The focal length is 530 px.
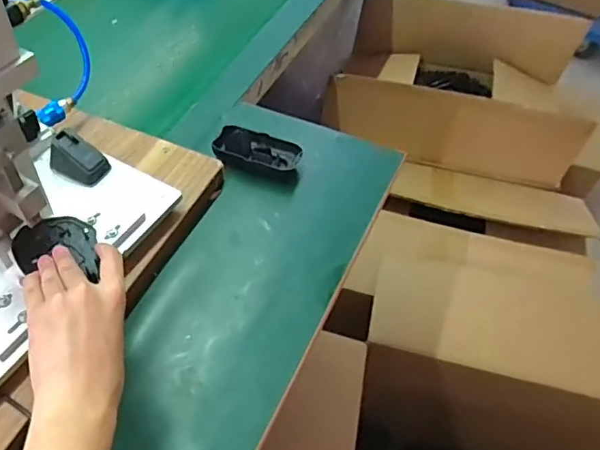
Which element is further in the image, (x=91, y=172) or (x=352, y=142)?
(x=352, y=142)

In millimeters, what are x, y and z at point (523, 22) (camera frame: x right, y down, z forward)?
(469, -439, 1273)

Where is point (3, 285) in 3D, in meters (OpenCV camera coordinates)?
(-0.283, 0.058, 0.466)

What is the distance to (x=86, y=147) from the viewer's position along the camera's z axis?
0.569 meters

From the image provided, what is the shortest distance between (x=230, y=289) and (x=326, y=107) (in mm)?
659

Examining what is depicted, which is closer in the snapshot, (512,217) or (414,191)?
(414,191)

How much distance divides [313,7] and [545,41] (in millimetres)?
620

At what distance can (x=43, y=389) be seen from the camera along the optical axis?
0.347 m

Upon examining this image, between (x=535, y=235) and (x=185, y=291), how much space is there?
797mm

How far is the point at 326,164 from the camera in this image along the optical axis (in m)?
0.695

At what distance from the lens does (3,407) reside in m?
0.428

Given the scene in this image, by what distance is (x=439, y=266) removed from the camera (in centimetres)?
103.0

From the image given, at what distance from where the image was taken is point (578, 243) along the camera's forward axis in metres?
1.126

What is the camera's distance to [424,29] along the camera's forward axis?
4.805ft

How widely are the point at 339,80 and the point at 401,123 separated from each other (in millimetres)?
166

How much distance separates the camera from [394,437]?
1142mm

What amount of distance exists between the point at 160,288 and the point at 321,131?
1.054 feet

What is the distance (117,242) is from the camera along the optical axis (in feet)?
1.692

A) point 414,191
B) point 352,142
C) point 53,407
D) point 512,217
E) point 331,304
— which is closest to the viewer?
point 53,407

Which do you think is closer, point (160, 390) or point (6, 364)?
point (6, 364)

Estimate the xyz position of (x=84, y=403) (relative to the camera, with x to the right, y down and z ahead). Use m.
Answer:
(-0.150, 0.124, 0.346)

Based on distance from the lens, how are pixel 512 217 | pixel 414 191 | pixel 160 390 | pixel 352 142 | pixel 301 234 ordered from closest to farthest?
1. pixel 160 390
2. pixel 301 234
3. pixel 352 142
4. pixel 414 191
5. pixel 512 217

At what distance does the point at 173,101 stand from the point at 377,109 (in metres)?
0.519
